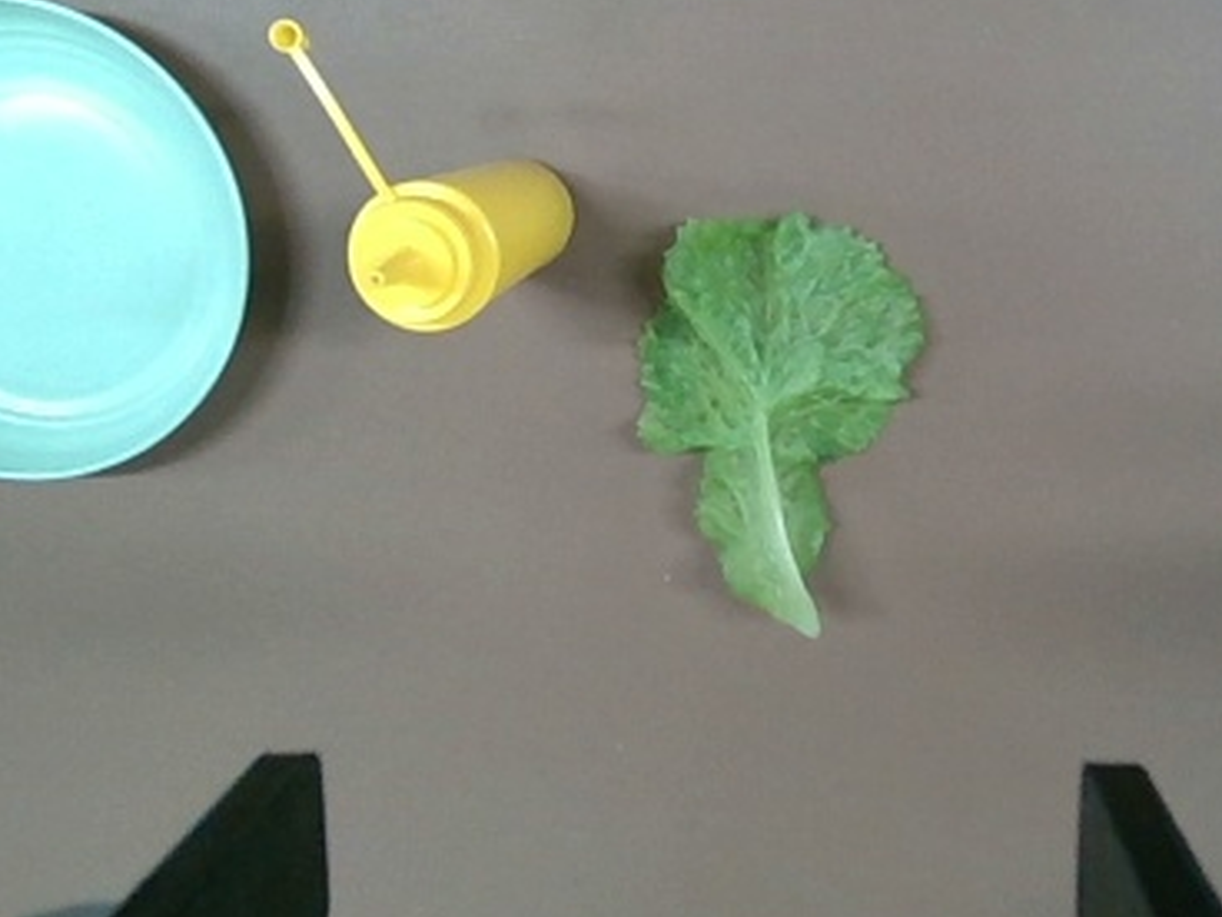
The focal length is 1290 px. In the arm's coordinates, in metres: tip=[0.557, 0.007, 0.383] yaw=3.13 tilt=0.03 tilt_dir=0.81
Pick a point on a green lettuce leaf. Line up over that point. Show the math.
Green lettuce leaf: at (785, 333)
Spot straight below the gripper: (783, 346)
Offset right in the image ≈ 0.001 m
Offset up in the image ≈ 0.005 m
Image right, in the arm's axes = (cos(yaw), sin(yaw)) = (cos(3.13), sin(3.13)) = (-1.000, 0.012)
Image up, in the arm's axes = (-sin(yaw), cos(yaw)) = (-0.012, -1.000)
Move = offset right × image right + offset up × image up = 0.001 × (-1.000, 0.012) + 0.005 × (-0.012, -1.000) = (-0.001, -0.005) m
Target = tip + move = (0.557, 0.007) + (-0.001, -0.005) = (0.556, 0.002) m
Distance to move = √((-0.001)² + (-0.005)²) = 0.005 m
Lined up before the move (within 0.02 m)? 0.005 < 0.02, so yes
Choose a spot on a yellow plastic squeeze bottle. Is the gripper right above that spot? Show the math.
Yellow plastic squeeze bottle: at (446, 244)
Spot straight below the gripper: (783, 346)
Offset right in the image ≈ -0.098 m
Offset up in the image ≈ 0.054 m
Image right, in the arm's axes = (cos(yaw), sin(yaw)) = (cos(3.13), sin(3.13)) = (-1.000, 0.012)
Image up, in the arm's axes = (-sin(yaw), cos(yaw)) = (-0.012, -1.000)
Move = offset right × image right + offset up × image up = -0.098 × (-1.000, 0.012) + 0.054 × (-0.012, -1.000) = (0.097, -0.055) m
Target = tip + move = (0.557, 0.007) + (0.097, -0.055) = (0.654, -0.048) m
Distance to move = √(0.097² + (-0.055)²) = 0.112 m
Lined up (within 0.02 m)? 0.112 ≥ 0.02, so no
